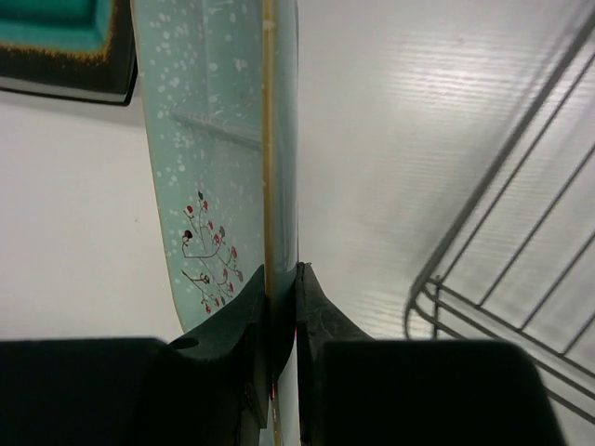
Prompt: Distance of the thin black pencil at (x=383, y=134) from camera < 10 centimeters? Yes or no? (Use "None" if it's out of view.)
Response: None

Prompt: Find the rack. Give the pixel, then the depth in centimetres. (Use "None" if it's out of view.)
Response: (x=412, y=311), 26.2 centimeters

